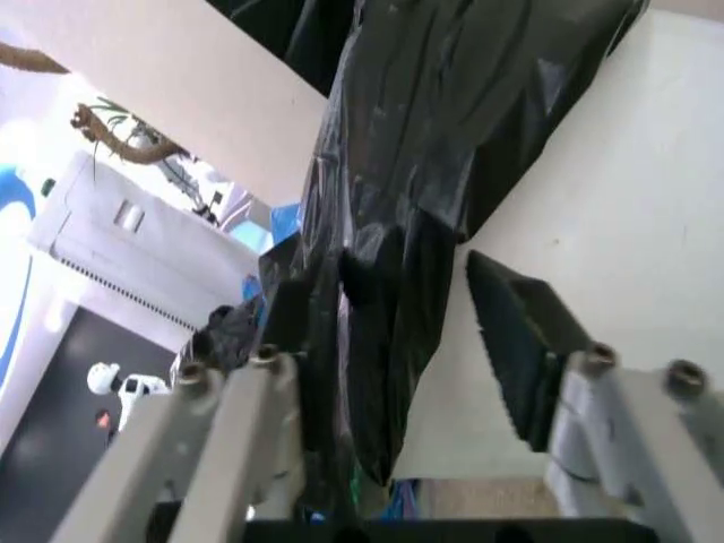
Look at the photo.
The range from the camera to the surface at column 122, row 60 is 642 millimeters.
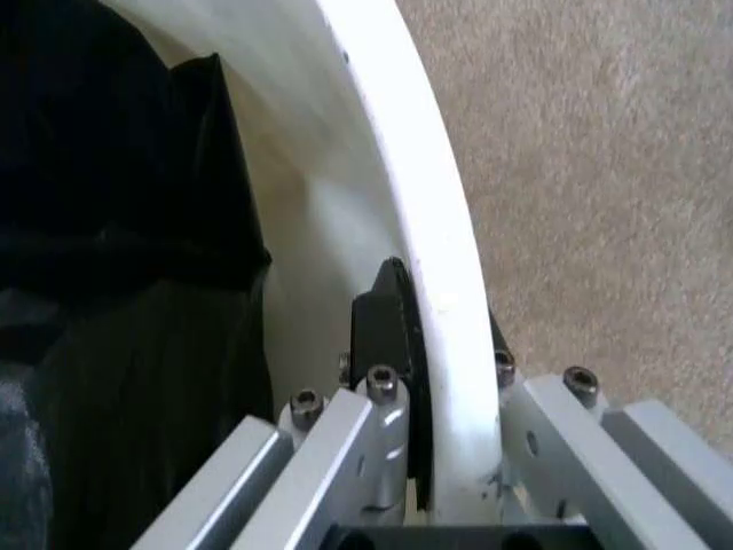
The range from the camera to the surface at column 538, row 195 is 313 millimeters.
